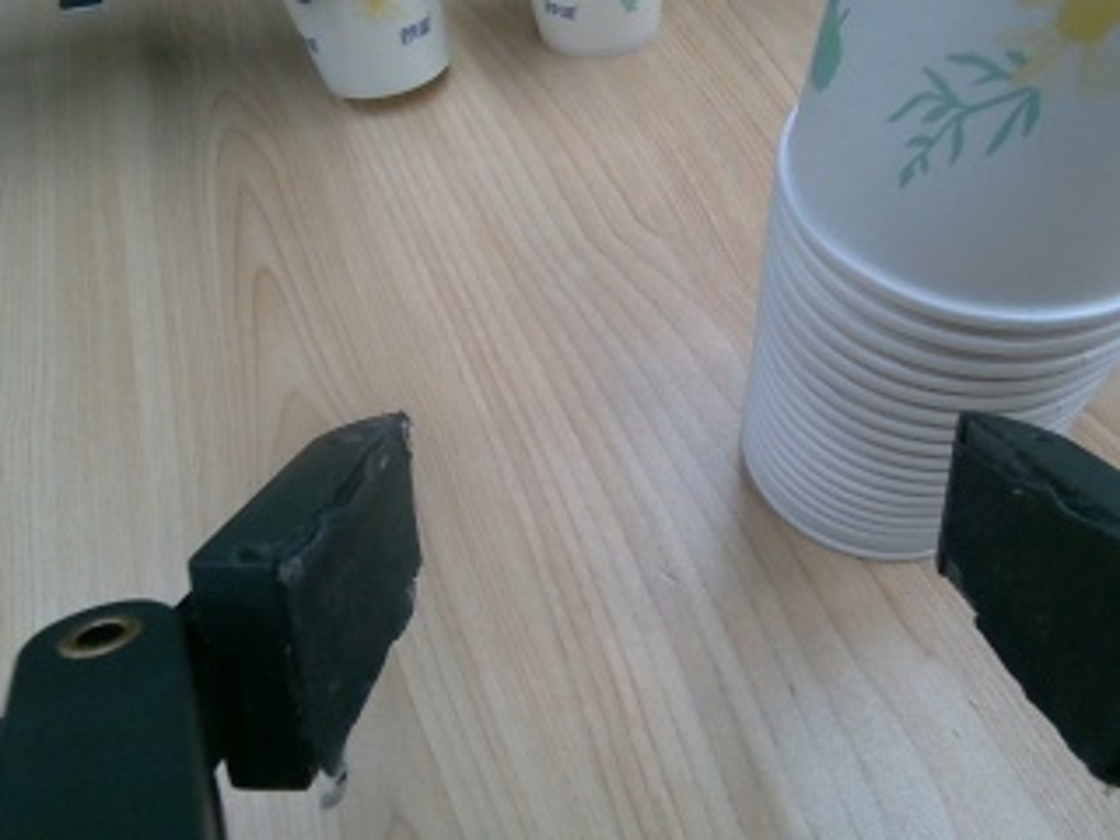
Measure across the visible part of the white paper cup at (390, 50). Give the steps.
Physical size ≈ 5.2 cm
Edges: (309, 50), (446, 50)
Size in pixels = 446 − 309 = 137 px
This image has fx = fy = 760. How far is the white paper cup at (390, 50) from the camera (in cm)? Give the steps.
Distance = focal length × physical size / size in pixels = 760 × 5.2 / 137 = 28.8 cm
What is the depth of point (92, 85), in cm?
33.2
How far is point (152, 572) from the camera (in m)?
0.205
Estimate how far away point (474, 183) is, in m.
0.280
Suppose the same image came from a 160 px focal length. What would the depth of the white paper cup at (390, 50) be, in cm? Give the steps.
Distance = focal length × physical size / size in pixels = 160 × 5.2 / 137 = 6.1 cm
